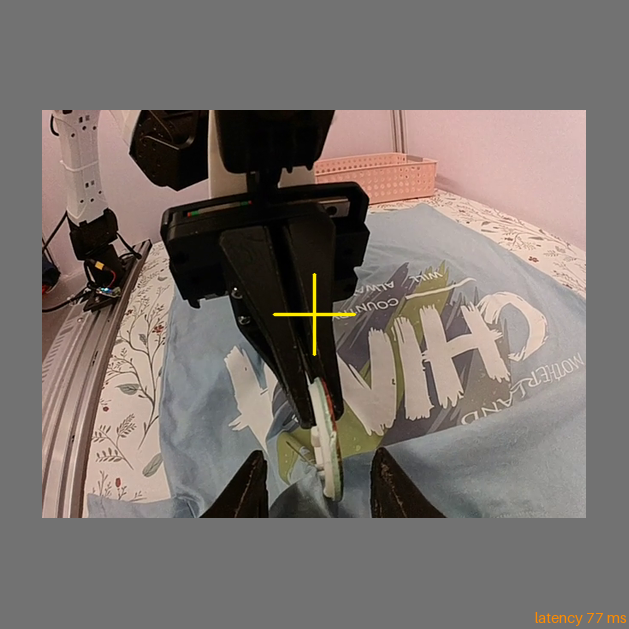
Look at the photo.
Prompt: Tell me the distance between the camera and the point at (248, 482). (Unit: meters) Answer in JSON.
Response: {"estimate_m": 0.071}

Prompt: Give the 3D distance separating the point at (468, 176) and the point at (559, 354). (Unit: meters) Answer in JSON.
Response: {"estimate_m": 0.522}

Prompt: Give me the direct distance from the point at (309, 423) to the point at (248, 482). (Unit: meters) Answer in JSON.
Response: {"estimate_m": 0.034}

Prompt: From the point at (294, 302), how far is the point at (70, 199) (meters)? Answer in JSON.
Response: {"estimate_m": 0.453}

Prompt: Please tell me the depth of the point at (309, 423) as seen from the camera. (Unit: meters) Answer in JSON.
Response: {"estimate_m": 0.100}

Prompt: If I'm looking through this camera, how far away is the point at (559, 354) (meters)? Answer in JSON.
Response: {"estimate_m": 0.195}

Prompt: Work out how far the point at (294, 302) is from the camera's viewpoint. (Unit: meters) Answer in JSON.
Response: {"estimate_m": 0.116}

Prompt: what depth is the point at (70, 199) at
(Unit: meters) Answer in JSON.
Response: {"estimate_m": 0.317}

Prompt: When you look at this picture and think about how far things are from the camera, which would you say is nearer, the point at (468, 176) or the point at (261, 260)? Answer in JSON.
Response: {"estimate": "point at (261, 260)"}

